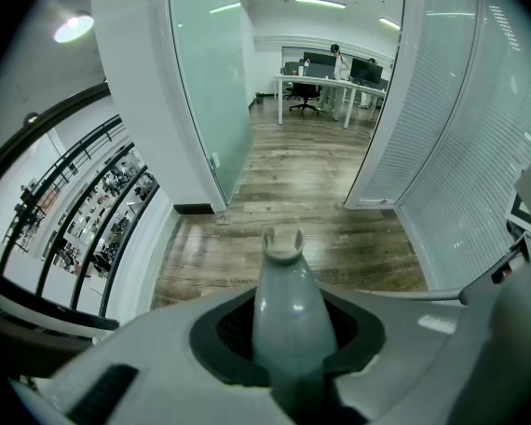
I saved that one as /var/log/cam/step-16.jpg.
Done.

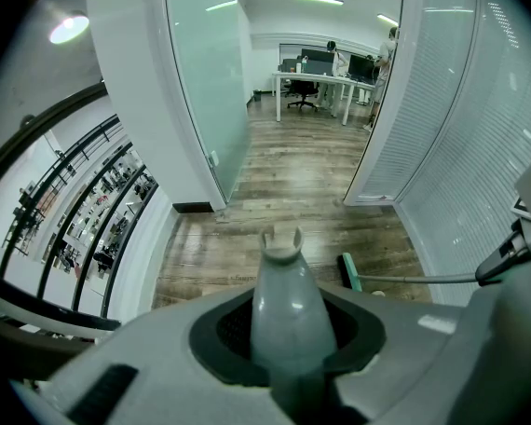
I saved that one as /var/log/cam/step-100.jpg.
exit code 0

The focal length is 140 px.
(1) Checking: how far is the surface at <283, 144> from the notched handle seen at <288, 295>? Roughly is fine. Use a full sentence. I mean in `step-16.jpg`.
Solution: Measured point to point, the surface at <283, 144> and the notched handle seen at <288, 295> are 71 inches apart.
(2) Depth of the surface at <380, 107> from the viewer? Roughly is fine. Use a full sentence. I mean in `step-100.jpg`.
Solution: The distance between the lens and the surface at <380, 107> is 17 inches.
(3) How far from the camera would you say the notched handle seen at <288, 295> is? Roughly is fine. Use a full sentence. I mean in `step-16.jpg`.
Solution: The notched handle seen at <288, 295> lies at roughly 3 inches from the camera.
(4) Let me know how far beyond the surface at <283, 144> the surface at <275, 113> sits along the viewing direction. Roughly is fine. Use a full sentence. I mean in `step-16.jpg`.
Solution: From the camera, the surface at <275, 113> is more distant than the surface at <283, 144> by 41 inches.
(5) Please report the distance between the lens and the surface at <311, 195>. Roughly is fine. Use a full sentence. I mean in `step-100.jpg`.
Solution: Seen from the camera, the surface at <311, 195> lies at a depth of 40 inches.
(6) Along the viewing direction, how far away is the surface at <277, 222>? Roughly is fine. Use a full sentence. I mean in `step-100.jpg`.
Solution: The depth of the surface at <277, 222> is 35 inches.
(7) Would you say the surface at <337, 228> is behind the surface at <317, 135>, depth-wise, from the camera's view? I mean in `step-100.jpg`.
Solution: no
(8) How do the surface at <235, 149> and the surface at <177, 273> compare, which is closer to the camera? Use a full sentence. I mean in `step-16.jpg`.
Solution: Depth-wise, of the surface at <235, 149> and the surface at <177, 273>, the nearer is the surface at <177, 273>.
